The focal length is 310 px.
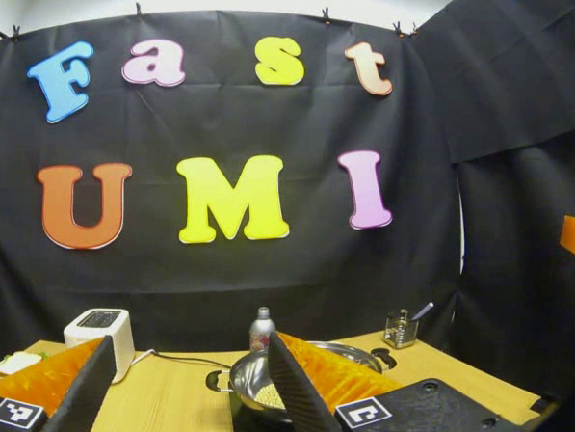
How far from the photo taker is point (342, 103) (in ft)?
3.596

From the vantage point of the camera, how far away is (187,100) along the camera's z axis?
2.961 ft

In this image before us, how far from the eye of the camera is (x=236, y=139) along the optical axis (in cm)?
96.1

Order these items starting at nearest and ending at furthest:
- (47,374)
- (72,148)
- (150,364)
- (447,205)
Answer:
1. (47,374)
2. (150,364)
3. (72,148)
4. (447,205)

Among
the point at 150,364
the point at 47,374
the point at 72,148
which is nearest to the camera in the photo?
the point at 47,374

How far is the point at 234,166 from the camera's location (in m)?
0.949

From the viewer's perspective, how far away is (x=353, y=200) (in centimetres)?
103.3

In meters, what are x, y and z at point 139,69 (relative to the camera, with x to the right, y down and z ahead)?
(-0.469, -0.571, 0.845)

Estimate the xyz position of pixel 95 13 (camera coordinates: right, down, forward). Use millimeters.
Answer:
(-775, -1068, 900)

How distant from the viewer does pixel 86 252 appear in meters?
0.746

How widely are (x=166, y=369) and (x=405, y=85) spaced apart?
1505 mm

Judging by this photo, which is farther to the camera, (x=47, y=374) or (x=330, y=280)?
(x=330, y=280)

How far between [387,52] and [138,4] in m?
1.173

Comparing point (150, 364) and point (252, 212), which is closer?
point (150, 364)

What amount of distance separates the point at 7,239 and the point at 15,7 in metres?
1.328

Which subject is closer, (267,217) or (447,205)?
(267,217)

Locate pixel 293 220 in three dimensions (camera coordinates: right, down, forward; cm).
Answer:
(1.9, 1.5, 97.2)

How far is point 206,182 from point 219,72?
1.516 ft

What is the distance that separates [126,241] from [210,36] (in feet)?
2.969

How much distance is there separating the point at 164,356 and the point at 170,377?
0.377 feet

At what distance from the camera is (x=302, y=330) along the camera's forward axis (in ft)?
3.065

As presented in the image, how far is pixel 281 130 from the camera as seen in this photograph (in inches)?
40.38

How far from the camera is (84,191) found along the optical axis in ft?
2.488
